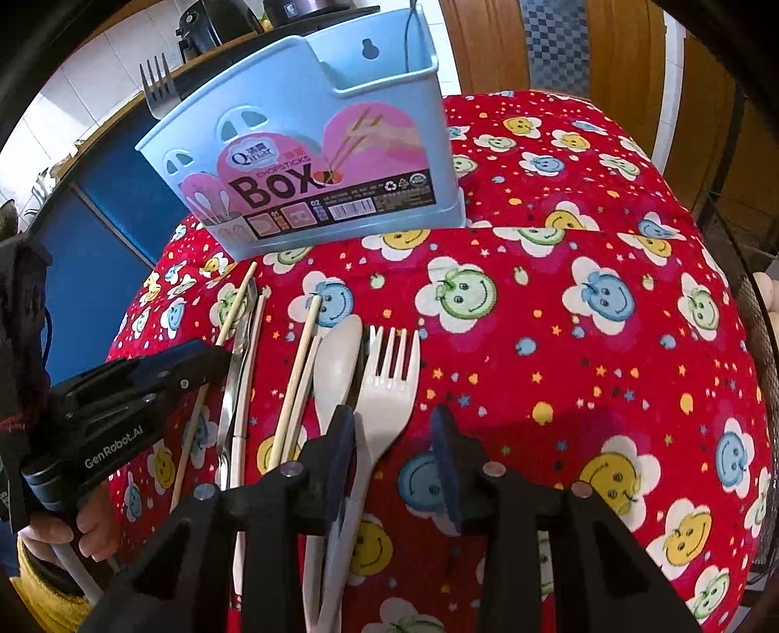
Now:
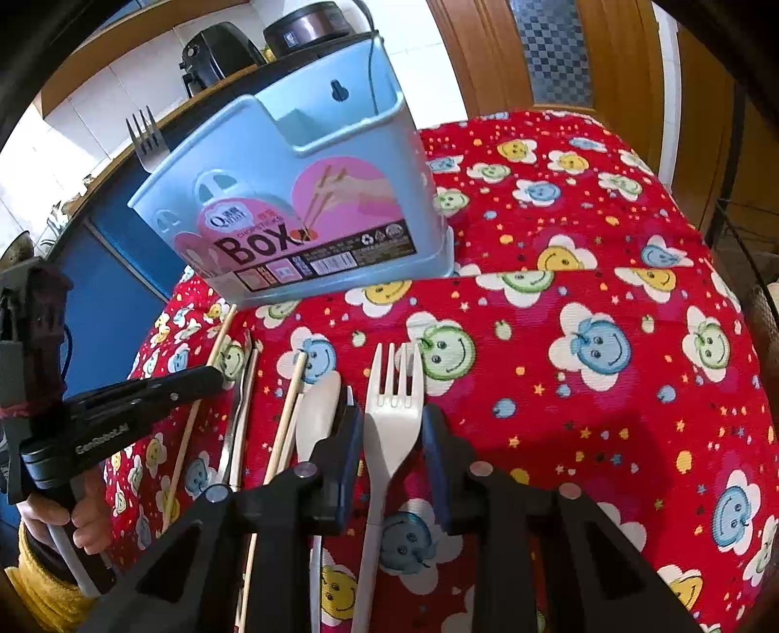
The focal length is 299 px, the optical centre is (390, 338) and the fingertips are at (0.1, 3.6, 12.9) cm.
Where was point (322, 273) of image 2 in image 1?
[339, 219]
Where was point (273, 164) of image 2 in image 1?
[308, 103]
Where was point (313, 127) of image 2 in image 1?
[342, 79]
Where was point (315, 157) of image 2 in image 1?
[353, 100]
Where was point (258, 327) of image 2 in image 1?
[266, 273]
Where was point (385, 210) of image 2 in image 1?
[412, 158]
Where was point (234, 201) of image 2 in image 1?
[263, 137]
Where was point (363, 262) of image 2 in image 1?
[382, 209]
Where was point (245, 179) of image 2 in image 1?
[276, 117]
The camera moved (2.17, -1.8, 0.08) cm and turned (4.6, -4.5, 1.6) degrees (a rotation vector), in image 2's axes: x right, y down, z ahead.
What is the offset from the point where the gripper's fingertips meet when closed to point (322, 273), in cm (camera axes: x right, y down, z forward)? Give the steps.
In image 1: (339, 219)
Lens distortion: small
With the camera's turn undone = (339, 219) rotated by (-4.6, 4.5, -1.6) degrees = (361, 248)
Disparity in x = 361 - 322 = 39 px
Pixels from centre = 361 - 390 = -29 px
Depth = (focal length × move right - pixels from centre × move ahead) / disparity = (299 × 2.17 - (-29) × 0.08) / 39 = (648.83 - (-2.32)) / 39 = 651.15 / 39 = 16.7 cm
Right of the camera = (x - centre x) × depth / focal length = (322 - 390) × 16.7 / 299 = -3.8 cm
Down from the camera = (y - centre y) × depth / focal length = (273 - 338) × 16.7 / 299 = -3.6 cm
From the fingertips = (right, down, depth) - fingertips = (-3.8, -3.6, 16.7) - (0.1, 3.6, 12.9) = (-3.9, -7.2, 3.8) cm
Would closing now pinch that exact spot? no
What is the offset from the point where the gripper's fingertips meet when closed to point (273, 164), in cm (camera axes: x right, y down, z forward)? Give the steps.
In image 1: (308, 103)
Lens distortion: significant, but it mostly cancels in the depth
With the camera's turn undone = (308, 103) rotated by (-4.6, 4.5, -1.6) degrees = (331, 145)
Disparity in x = 331 - 273 = 58 px
Pixels from centre = 331 - 390 = -59 px
Depth = (focal length × move right - pixels from centre × move ahead) / disparity = (299 × 2.17 - (-59) × 0.08) / 58 = (648.83 - (-4.72)) / 58 = 653.55 / 58 = 11.3 cm
Right of the camera ≈ -5.4 cm
Down from the camera ≈ -8.0 cm
From the fingertips = (right, down, depth) - fingertips = (-5.4, -8.0, 11.3) - (0.1, 3.6, 12.9) = (-5.5, -11.6, -1.6) cm
Would closing now pinch that exact spot? no
